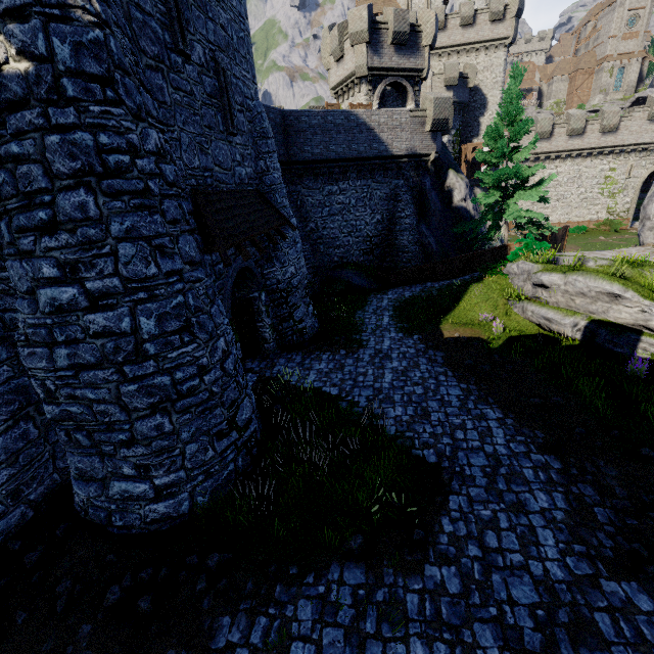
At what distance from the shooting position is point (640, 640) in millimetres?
4645

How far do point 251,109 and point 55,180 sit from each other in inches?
360

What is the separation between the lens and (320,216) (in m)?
21.4

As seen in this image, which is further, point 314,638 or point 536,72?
point 536,72

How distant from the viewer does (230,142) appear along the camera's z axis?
34.0ft

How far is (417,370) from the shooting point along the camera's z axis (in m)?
11.7

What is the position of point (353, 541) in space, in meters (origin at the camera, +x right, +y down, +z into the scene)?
(0.50, 4.09, 6.24)

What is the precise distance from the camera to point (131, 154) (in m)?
5.59

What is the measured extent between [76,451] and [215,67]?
10.6 metres

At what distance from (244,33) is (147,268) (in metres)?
11.0

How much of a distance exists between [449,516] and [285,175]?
19.1 metres

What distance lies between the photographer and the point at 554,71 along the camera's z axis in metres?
68.1

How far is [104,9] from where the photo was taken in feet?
17.0

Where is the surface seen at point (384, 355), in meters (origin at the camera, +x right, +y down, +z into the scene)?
(2.29, 1.12, 12.98)

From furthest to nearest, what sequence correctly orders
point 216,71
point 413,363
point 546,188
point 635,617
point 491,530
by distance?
point 546,188, point 413,363, point 216,71, point 491,530, point 635,617

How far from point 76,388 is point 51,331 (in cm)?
115

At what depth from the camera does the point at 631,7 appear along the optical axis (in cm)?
5759

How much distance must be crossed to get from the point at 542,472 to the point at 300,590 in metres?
5.71

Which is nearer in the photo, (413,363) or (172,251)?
(172,251)

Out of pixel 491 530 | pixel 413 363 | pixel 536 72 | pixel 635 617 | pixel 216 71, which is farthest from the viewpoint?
pixel 536 72

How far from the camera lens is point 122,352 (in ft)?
19.2

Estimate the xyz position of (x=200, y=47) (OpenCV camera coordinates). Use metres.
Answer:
(-3.37, -7.46, 8.73)

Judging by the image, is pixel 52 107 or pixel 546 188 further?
pixel 546 188
